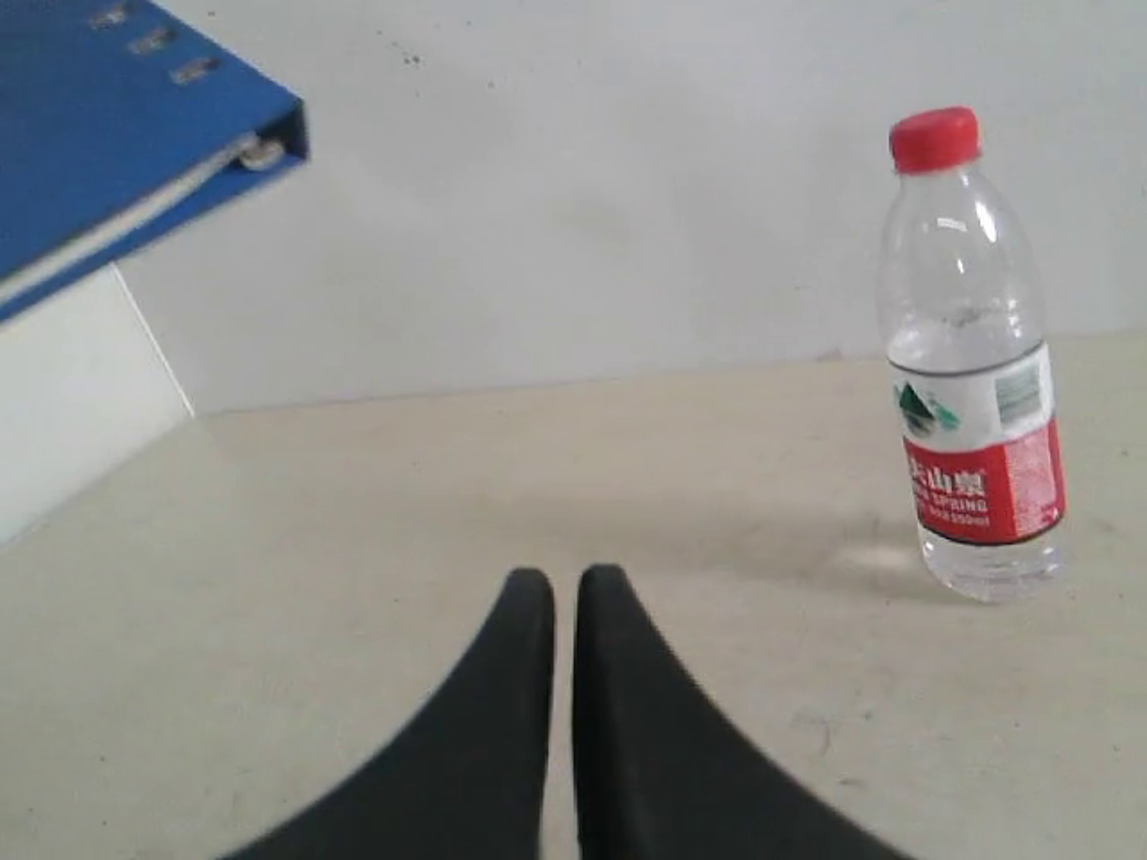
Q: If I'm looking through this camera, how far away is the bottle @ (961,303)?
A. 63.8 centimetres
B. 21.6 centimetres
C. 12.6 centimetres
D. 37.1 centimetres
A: D
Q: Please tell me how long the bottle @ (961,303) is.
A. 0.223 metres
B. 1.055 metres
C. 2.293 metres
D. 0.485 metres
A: A
